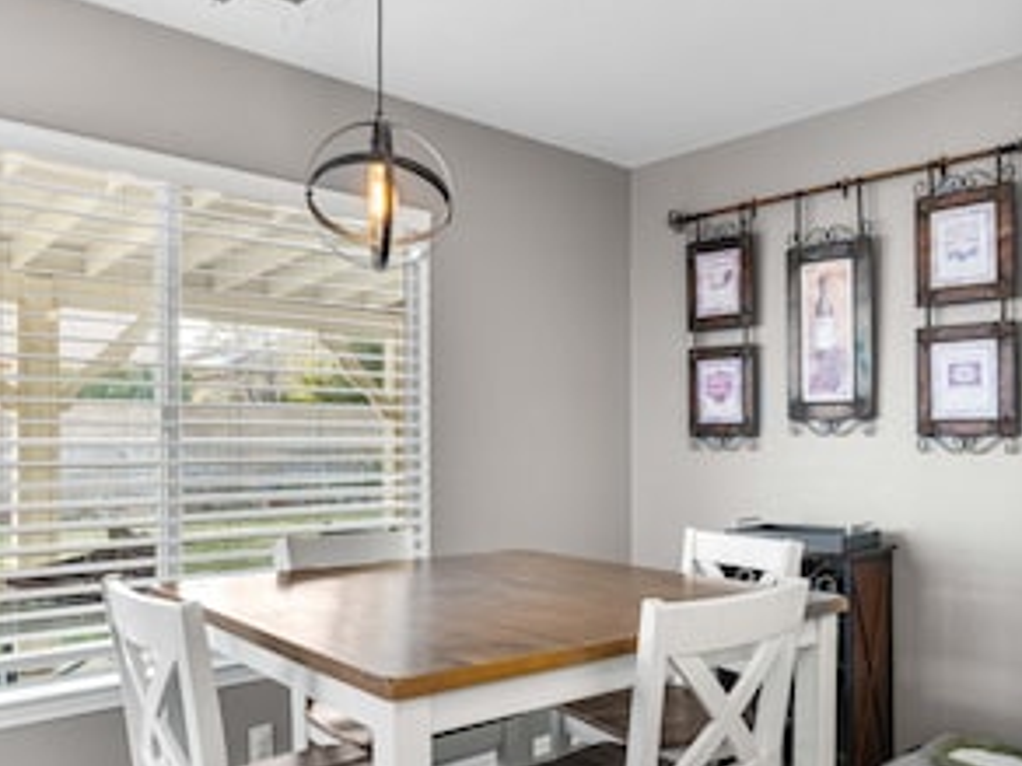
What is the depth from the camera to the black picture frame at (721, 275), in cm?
378.7
